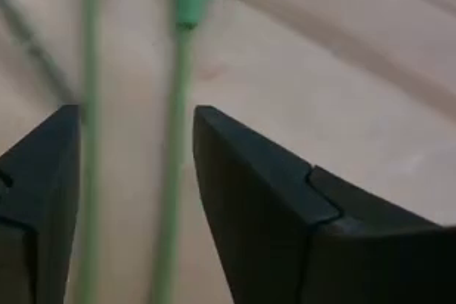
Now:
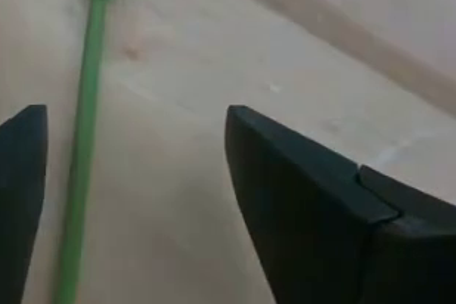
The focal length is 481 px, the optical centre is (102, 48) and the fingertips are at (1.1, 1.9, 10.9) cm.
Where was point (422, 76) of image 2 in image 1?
[443, 99]
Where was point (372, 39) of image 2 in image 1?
[400, 68]
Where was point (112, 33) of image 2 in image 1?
[194, 60]
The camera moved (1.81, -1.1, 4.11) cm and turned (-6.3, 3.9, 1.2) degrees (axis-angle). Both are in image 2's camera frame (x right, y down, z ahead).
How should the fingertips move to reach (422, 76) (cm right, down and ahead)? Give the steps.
Match in image 1: (443, 99)
Lens distortion: small
Without the rotation = (443, 99) rotated by (6.3, -3.9, -1.2) degrees = (395, 38)
Disparity in y = 38 - 76 = -38 px
Pixels from centre = 38 - 48 = -10 px
Depth = (focal length * move down - pixels from centre * move ahead) / disparity = (481 * (-1.1) - (-10) * 4.11) / (-38) = (-529.1 - (-41.1)) / (-38) = -488 / (-38) = 12.8 cm
Right of the camera = (x - centre x) * depth / focal length = (422 - 102) * 12.8 / 481 = 8.5 cm
Down from the camera = (y - centre y) * depth / focal length = (76 - 48) * 12.8 / 481 = 0.7 cm
Offset = (right, down, depth) - fingertips = (8.5, 0.7, 12.8) - (1.1, 1.9, 10.9) = (7.4, -1.2, 1.9) cm
Would closing now pinch that exact spot? no
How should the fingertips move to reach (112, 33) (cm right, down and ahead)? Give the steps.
Match in image 1: (194, 60)
Lens distortion: small
Without the rotation = (194, 60) rotated by (6.3, -3.9, -1.2) degrees = (160, 6)
Disparity in x = 160 - 112 = 48 px
Pixels from centre = 160 - 102 = 58 px
Depth = (focal length * move right - pixels from centre * move ahead) / disparity = (481 * 1.81 - 58 * 4.11) / 48 = (870.61 - 238.38) / 48 = 632.23 / 48 = 13.2 cm
Right of the camera = (x - centre x) * depth / focal length = (112 - 102) * 13.2 / 481 = 0.3 cm
Down from the camera = (y - centre y) * depth / focal length = (33 - 48) * 13.2 / 481 = -0.4 cm
Offset = (right, down, depth) - fingertips = (0.3, -0.4, 13.2) - (1.1, 1.9, 10.9) = (-0.8, -2.3, 2.3) cm
Would closing now pinch that exact spot? no
